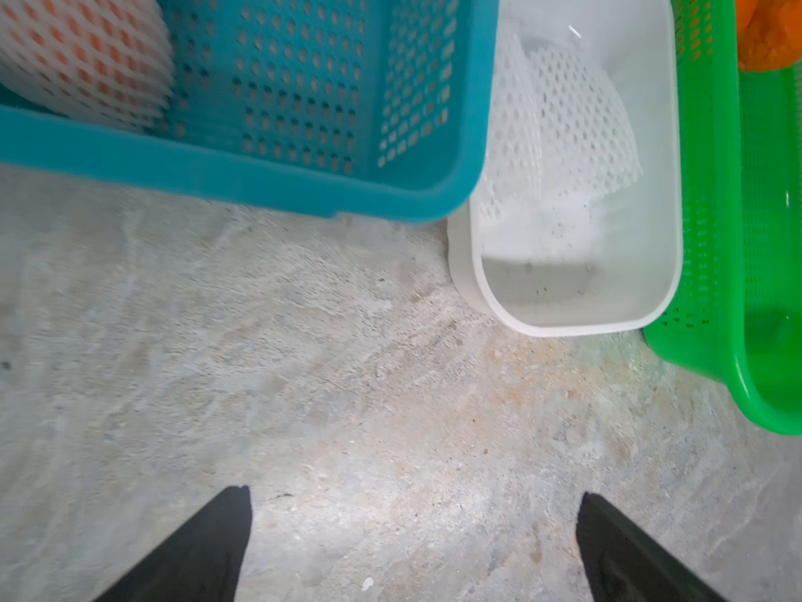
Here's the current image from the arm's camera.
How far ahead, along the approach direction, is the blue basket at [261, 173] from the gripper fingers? 7.1 centimeters from the fingertips.
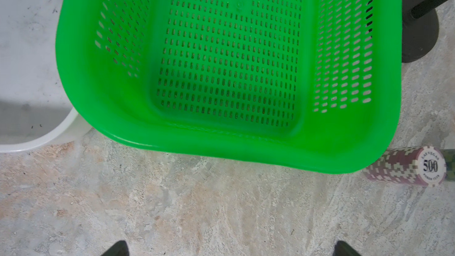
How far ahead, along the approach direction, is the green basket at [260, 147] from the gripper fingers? 7.2 centimeters from the fingertips.
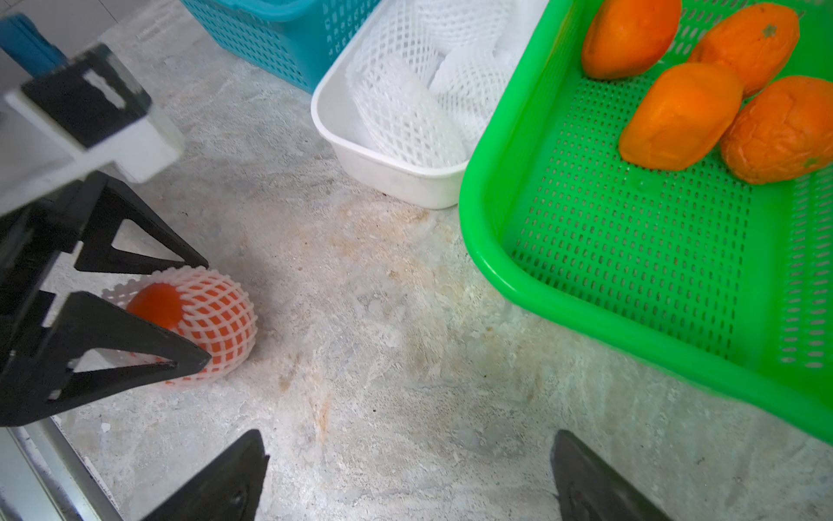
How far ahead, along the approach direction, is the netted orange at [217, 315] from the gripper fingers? 11.3 centimeters from the fingertips.
